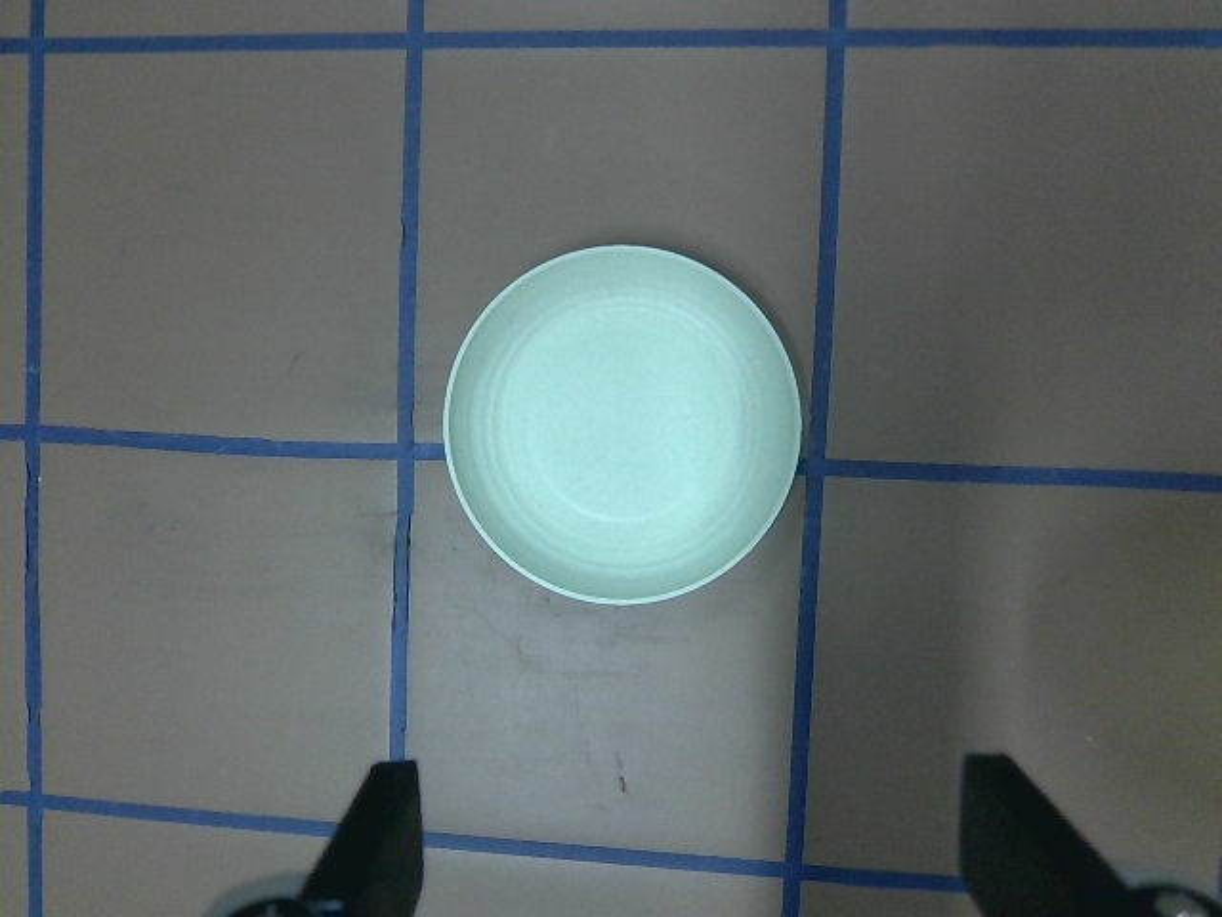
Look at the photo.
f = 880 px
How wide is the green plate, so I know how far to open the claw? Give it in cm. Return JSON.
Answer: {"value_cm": 20.1}
